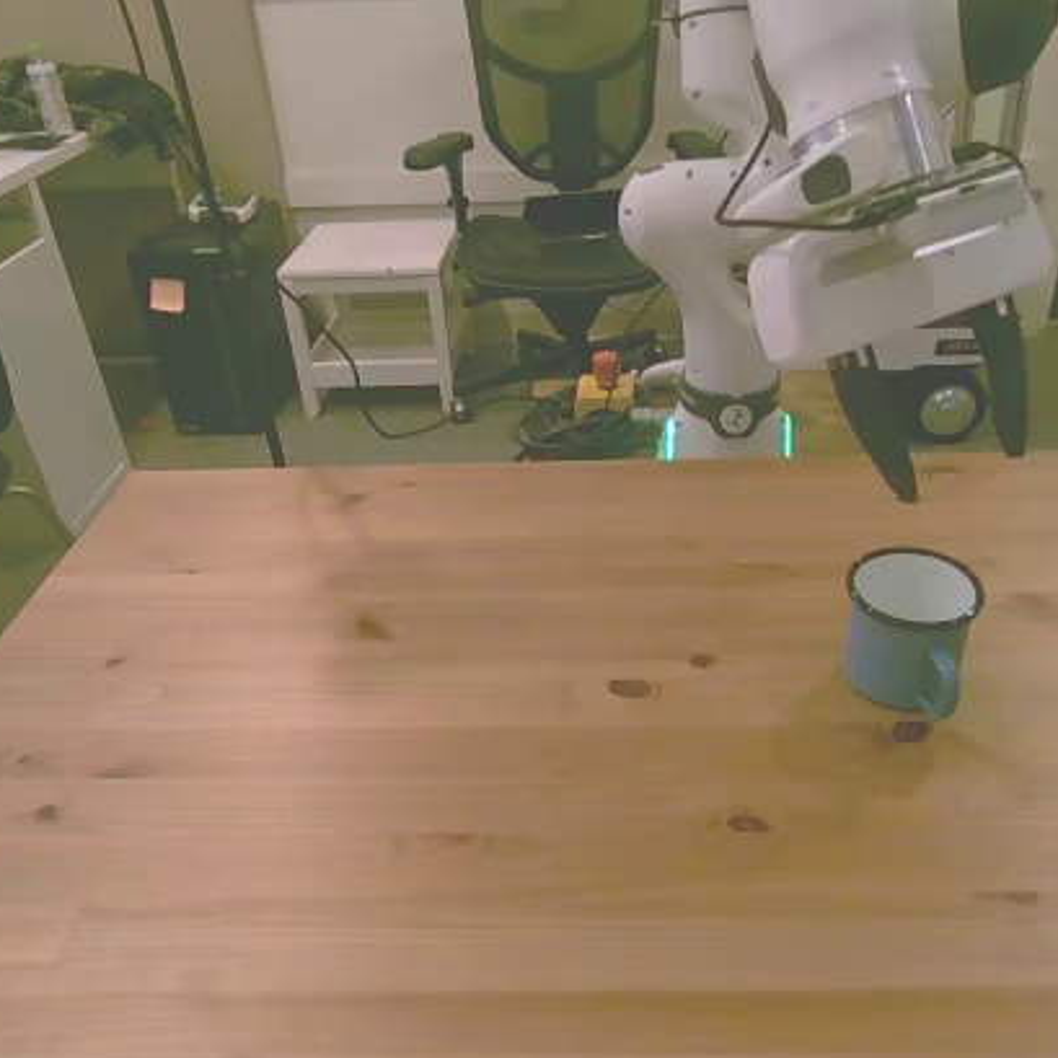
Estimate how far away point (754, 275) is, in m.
0.60
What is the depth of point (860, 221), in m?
0.58
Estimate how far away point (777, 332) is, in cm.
59.1
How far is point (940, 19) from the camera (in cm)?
62.3
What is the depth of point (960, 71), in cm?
63.9
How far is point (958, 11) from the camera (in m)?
0.62
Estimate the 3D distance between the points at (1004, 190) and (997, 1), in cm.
10.9
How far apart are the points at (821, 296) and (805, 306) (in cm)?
1.3
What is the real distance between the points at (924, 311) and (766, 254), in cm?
10.4
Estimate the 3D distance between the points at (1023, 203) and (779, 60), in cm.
17.7
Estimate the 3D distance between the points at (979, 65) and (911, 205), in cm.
12.4
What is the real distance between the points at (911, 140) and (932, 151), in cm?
1.5
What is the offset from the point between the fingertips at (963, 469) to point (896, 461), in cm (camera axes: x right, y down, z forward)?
-5.0, -0.3, -2.6
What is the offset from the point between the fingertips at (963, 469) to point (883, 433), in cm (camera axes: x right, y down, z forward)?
-5.9, -2.0, -3.0
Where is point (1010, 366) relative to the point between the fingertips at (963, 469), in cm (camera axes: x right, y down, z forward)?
2.8, -6.4, -0.3
